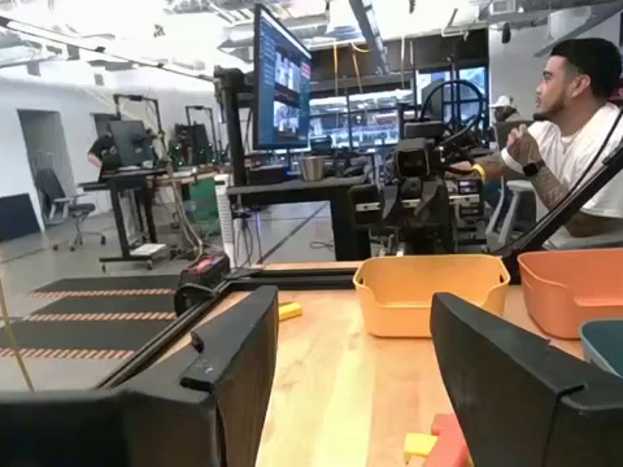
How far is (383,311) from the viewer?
557 mm

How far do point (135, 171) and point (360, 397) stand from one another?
4148 millimetres

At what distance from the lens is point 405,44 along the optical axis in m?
4.85

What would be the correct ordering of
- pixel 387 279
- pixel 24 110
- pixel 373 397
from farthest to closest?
pixel 24 110 > pixel 387 279 > pixel 373 397

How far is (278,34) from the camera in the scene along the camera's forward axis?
1.39 meters

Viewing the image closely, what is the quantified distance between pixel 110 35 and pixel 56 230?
256.5 cm

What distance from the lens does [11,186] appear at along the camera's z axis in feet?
17.59

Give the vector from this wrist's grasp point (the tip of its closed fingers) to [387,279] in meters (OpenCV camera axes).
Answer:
(0.109, 0.055, 0.568)

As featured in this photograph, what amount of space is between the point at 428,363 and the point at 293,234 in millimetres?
3783

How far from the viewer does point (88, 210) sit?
5057mm

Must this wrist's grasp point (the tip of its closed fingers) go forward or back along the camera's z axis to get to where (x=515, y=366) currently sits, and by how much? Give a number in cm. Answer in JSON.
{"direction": "back", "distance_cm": 4.1}

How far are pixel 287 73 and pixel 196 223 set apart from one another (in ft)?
10.45

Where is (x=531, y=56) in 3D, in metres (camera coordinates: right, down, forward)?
(2.587, -2.082, 4.833)

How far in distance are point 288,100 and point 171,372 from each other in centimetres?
158.0

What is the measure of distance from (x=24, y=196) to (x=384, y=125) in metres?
4.62

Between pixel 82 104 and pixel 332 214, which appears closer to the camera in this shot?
pixel 332 214

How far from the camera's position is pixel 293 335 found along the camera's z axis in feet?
2.02

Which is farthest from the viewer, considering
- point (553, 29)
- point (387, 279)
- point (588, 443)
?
point (553, 29)

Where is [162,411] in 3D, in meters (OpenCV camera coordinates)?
(-0.016, 0.019, 0.045)

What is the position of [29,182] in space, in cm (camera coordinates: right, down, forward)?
(-364.9, -66.1, 553.4)

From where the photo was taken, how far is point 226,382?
64 millimetres

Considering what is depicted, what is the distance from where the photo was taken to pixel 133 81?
5.48 meters

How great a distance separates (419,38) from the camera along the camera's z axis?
482.1 cm

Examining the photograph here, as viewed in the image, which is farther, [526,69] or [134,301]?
[526,69]

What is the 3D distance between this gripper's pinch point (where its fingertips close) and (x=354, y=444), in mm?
323

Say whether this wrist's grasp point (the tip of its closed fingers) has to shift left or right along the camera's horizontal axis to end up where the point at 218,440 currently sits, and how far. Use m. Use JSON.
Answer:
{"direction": "left", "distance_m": 0.028}

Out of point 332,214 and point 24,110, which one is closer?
point 332,214
